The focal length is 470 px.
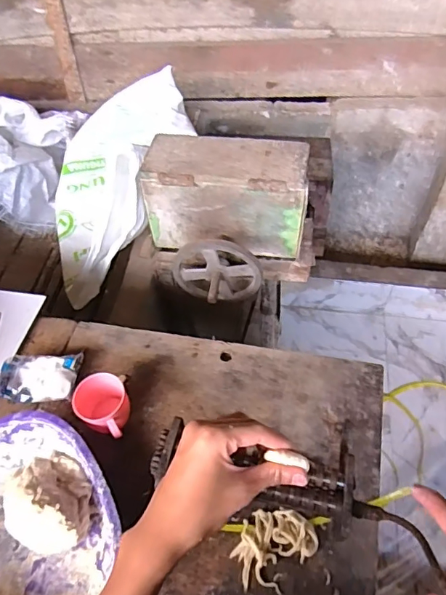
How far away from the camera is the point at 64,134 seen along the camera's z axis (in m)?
1.507

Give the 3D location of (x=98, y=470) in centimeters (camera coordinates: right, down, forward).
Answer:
(-16.3, 22.6, 62.1)

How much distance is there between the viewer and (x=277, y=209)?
1022 millimetres

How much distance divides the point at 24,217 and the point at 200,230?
755 mm

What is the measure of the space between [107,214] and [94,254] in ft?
0.356

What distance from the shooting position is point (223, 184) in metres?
0.993

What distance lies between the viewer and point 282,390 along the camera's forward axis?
0.746 metres

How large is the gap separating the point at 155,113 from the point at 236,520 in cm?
129.0

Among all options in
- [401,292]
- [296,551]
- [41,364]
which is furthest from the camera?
[401,292]

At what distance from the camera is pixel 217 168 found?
3.272 feet

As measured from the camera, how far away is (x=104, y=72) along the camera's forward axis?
1.669 m

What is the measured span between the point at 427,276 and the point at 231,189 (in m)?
0.995

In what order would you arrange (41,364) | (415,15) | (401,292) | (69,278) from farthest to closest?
(401,292) > (415,15) > (69,278) > (41,364)

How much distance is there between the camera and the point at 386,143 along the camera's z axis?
5.702 feet

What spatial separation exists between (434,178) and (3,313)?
154.9 cm

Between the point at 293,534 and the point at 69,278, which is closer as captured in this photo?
the point at 293,534

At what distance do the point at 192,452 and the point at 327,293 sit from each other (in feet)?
4.766

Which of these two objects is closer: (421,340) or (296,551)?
(296,551)

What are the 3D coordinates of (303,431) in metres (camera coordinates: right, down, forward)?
(0.118, 0.198, 0.700)

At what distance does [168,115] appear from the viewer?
1534mm

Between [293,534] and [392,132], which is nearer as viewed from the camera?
[293,534]

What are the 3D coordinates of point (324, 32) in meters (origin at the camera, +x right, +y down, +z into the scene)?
(0.327, -0.855, 1.533)

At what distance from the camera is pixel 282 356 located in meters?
0.782
